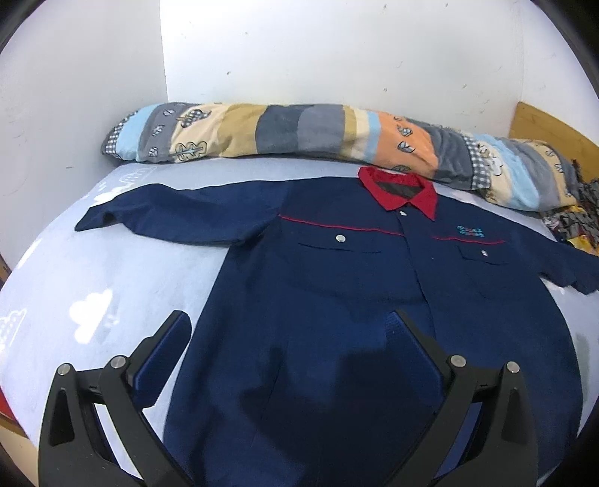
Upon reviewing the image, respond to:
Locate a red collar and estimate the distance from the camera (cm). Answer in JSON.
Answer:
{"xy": [399, 191], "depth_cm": 43.9}

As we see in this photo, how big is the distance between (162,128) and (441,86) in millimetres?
1168

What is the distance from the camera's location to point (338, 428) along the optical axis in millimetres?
144

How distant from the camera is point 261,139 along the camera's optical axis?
54.6 cm

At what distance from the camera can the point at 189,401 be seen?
15.3 cm

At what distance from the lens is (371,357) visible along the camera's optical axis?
0.19m

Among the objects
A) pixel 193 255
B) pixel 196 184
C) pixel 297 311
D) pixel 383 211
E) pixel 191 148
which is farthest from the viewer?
pixel 191 148

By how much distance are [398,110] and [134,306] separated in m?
1.15

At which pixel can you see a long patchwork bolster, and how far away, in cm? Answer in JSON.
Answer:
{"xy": [318, 131], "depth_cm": 51.1}

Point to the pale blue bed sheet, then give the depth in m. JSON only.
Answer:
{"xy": [112, 277], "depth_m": 0.271}

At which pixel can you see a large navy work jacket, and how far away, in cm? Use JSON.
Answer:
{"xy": [337, 292], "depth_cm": 25.6}

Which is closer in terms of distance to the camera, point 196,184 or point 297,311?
point 297,311

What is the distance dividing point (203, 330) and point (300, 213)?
237 mm

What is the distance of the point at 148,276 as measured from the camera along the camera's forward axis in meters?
0.28

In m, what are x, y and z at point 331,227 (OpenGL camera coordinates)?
(0.064, 0.026, -0.350)

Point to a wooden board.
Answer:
(550, 131)

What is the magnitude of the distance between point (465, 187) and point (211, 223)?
614 mm

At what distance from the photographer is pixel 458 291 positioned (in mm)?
239

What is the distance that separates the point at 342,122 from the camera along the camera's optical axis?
510 mm

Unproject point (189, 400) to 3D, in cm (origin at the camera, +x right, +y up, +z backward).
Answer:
(-8.7, -13.5, -15.4)

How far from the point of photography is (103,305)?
0.770ft

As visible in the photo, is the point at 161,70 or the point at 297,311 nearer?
the point at 297,311
